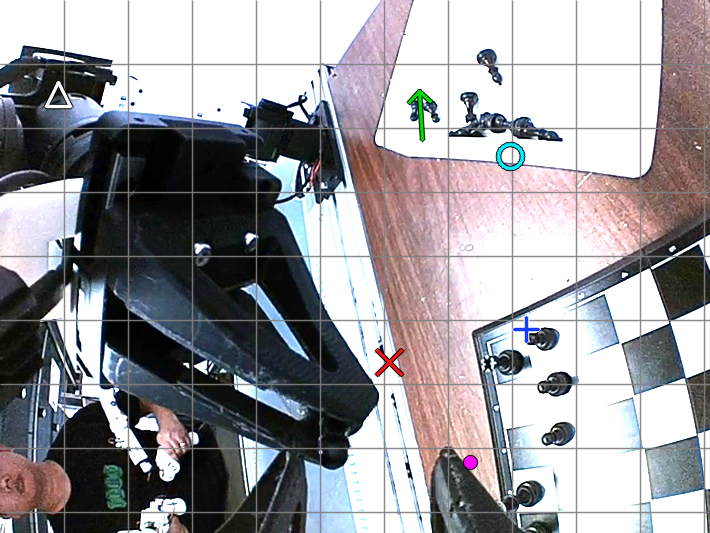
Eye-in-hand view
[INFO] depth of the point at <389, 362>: 0.374 m
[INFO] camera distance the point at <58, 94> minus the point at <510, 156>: -0.115 m
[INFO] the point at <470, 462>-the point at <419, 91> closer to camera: The point at <470, 462>
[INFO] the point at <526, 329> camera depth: 0.233 m
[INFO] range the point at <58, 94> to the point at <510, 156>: 0.299 m
